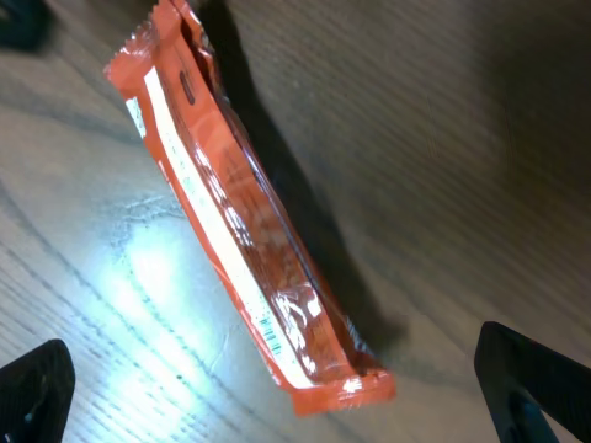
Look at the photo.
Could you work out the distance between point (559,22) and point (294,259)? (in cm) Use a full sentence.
Taking depth into account, point (559,22) and point (294,259) are 14.3 cm apart.
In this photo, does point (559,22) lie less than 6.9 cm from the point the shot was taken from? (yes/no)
No
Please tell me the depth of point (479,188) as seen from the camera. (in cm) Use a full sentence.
In camera coordinates, point (479,188) has a depth of 17.5 cm.
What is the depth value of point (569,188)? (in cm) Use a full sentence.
From the viewpoint of this photo, point (569,188) is 17.4 cm away.
